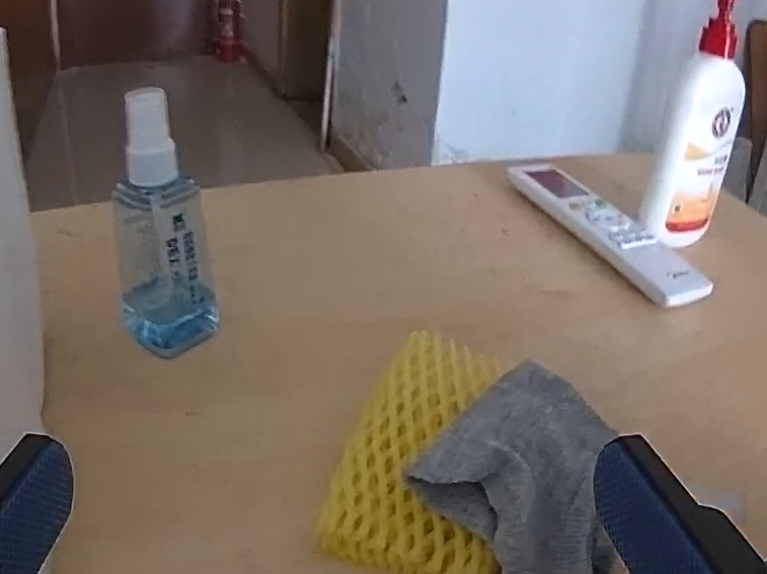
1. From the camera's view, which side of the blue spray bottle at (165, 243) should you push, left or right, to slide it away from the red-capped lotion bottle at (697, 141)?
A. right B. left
A
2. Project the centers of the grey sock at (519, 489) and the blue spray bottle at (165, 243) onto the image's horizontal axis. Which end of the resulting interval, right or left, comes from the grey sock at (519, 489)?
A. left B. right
B
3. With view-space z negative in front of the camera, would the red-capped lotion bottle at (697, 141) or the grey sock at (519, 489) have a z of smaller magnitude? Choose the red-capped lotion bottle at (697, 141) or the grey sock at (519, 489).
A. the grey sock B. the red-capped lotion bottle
A
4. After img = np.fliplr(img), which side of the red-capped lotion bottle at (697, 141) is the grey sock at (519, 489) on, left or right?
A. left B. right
B
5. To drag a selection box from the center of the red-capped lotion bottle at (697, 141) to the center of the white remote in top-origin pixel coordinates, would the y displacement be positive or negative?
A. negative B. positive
B
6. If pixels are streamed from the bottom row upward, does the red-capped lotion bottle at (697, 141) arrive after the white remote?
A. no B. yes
B
